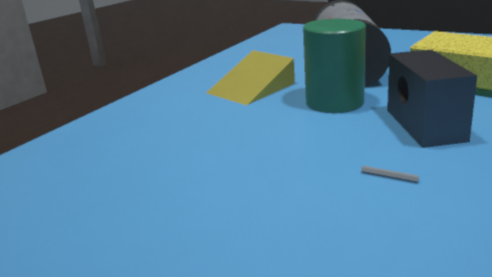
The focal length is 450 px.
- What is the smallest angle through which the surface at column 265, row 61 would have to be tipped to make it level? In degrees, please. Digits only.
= 21
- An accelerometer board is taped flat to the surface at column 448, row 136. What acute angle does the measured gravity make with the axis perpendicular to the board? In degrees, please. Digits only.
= 90
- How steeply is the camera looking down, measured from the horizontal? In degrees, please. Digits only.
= 26
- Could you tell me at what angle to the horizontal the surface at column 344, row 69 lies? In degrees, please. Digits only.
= 90
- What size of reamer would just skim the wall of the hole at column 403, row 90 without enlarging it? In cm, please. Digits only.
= 2
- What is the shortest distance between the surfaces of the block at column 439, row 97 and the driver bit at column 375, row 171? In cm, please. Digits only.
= 4
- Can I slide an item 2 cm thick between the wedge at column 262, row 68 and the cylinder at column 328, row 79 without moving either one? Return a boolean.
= True
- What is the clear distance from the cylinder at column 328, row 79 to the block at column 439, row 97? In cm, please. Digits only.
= 2
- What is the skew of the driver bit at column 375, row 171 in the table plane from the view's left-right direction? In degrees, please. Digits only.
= 30
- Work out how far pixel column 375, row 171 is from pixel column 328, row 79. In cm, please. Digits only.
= 11
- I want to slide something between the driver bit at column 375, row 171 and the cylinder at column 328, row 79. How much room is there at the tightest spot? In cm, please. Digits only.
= 9
